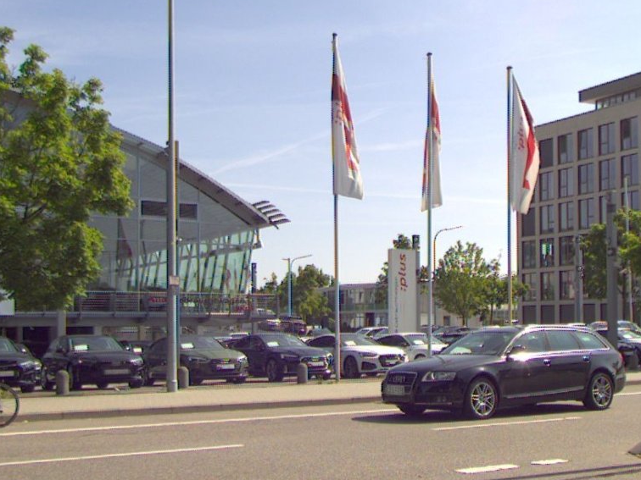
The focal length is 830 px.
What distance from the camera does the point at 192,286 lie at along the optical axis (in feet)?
125

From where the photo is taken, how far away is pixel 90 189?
62.9 feet

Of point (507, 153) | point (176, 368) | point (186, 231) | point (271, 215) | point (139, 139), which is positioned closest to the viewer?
point (176, 368)

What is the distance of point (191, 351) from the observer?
21637 mm

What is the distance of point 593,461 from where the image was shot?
7.87 m

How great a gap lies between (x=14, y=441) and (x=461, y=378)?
21.8ft

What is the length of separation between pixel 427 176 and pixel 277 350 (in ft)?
20.8

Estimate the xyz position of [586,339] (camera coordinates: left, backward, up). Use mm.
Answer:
(-4819, -15211, -1744)

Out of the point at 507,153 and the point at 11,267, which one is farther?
the point at 507,153

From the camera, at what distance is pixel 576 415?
12301mm

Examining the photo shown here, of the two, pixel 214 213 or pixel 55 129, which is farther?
pixel 214 213

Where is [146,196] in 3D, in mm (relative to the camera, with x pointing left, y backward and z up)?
(9513, -45522, 2228)

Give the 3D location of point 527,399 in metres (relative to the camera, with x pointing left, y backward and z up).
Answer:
(-3.86, -15.53, -2.87)

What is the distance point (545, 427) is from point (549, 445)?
1.81 m

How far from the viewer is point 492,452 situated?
851cm

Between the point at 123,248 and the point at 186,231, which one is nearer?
the point at 186,231

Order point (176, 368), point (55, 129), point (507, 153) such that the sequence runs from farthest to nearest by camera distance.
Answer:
point (507, 153)
point (176, 368)
point (55, 129)

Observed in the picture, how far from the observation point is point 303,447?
9158 millimetres

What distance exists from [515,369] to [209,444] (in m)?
6.13

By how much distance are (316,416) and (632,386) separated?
9.36m

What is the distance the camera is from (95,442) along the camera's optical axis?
9.90 metres

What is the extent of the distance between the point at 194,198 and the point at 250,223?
3130 mm

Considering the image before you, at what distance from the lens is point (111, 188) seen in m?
19.2
